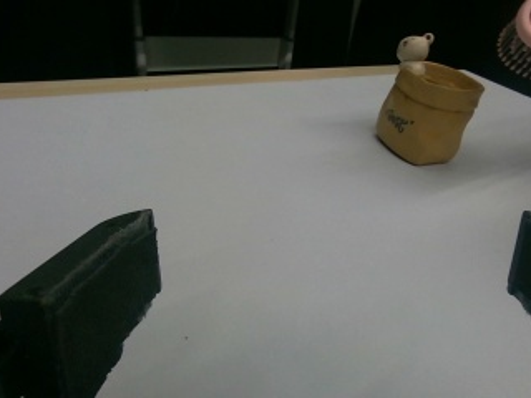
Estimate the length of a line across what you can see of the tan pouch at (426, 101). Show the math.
Physical size ≈ 7.5 cm
Edge pixels: (392, 86), (468, 120)
Apparent size = √((468 − 392)² + (120 − 86)²) = 83 px
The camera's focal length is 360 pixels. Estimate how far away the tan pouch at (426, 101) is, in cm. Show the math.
Depth = focal length × physical size / apparent size = 360 × 7.5 / 83 = 32.5 cm
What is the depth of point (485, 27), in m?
1.351
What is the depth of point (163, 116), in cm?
34.4
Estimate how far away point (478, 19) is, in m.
1.359
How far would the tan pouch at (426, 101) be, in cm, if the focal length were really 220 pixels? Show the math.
Depth = focal length × physical size / apparent size = 220 × 7.5 / 83 = 19.9 cm
